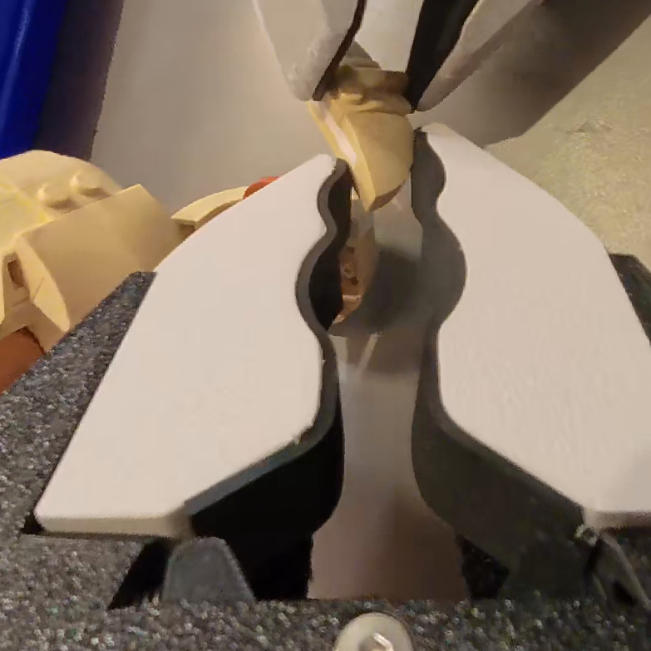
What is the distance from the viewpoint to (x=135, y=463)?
74 mm

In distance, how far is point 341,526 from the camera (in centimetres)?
15.8

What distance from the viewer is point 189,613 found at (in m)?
0.06

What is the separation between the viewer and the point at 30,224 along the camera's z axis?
12.2cm

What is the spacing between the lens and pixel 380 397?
0.16m

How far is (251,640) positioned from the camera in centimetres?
5.7
